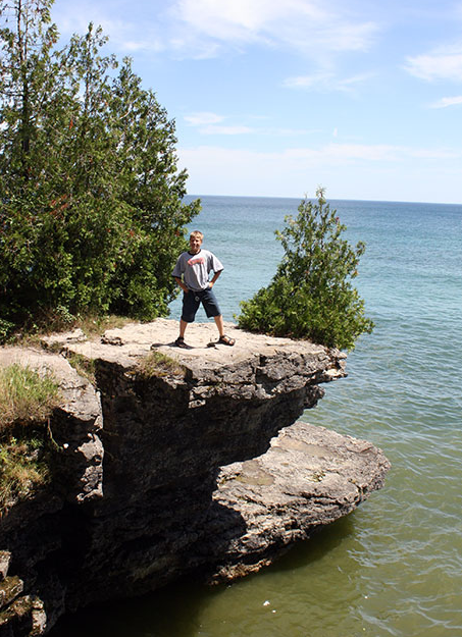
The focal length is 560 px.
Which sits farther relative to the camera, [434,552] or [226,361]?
[434,552]

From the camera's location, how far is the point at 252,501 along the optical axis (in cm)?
1363

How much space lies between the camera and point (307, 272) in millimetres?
14716

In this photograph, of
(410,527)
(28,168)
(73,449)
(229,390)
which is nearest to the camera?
(73,449)

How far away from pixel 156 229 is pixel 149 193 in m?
1.07

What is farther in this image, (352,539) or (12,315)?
(352,539)

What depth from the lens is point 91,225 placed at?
1305 centimetres

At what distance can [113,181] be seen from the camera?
13.6 meters

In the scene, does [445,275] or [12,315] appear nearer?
[12,315]

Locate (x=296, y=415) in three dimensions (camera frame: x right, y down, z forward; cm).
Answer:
(149, 221, 1288)

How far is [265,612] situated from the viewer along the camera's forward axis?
1196cm

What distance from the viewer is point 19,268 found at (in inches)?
468

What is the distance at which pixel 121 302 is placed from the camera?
1472 cm

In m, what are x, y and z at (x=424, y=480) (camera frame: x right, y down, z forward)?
(5.89, 4.92, 17.32)

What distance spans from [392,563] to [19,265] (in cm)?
1121

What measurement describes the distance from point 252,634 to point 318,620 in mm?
1496

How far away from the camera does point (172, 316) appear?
31809 millimetres

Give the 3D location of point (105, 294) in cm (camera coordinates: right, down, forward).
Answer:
(-304, -60, 1341)

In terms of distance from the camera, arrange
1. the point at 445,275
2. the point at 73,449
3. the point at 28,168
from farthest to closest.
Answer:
the point at 445,275 → the point at 28,168 → the point at 73,449

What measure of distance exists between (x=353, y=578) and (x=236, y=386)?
6.02 m

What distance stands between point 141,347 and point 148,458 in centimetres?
215

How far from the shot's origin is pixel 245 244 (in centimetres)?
7517

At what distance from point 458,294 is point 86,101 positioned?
124ft
